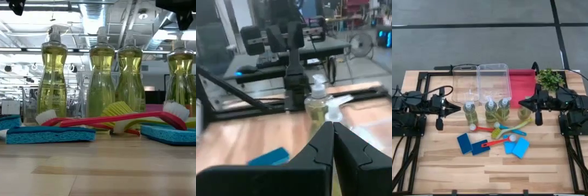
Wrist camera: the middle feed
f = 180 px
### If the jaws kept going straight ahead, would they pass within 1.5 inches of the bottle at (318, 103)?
No.

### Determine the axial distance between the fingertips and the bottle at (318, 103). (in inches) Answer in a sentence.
The forward offset of the bottle at (318, 103) from the gripper's fingertips along the tool axis is 8.9 inches.

